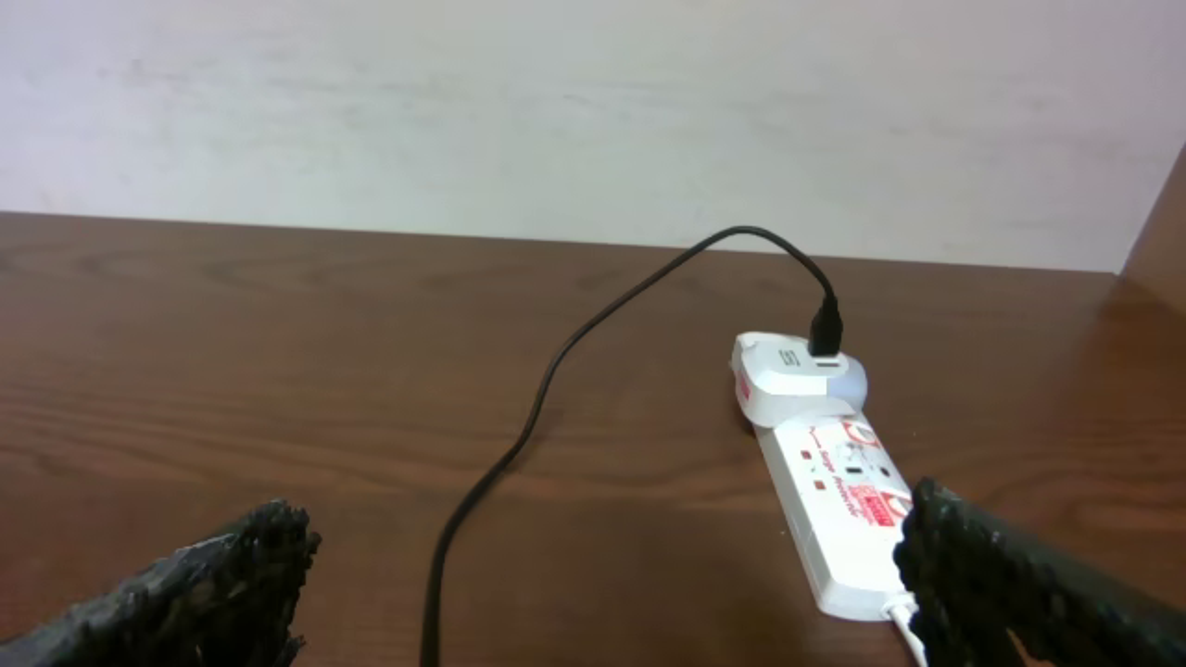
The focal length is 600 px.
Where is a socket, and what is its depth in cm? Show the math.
Position in the image: (834, 493)
Endpoints: (816, 417), (884, 610)
Size in pixels = √((884 - 816)² + (610 - 417)²) = 205 px
True size ≈ 10.7 cm
Distance from the camera = focal length × true size / size in pixels = 600 × 10.7 / 205 = 31.3 cm
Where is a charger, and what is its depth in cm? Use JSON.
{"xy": [825, 330], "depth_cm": 34.7}
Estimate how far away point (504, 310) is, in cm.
49.0
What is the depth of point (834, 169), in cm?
58.4
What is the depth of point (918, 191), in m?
0.59
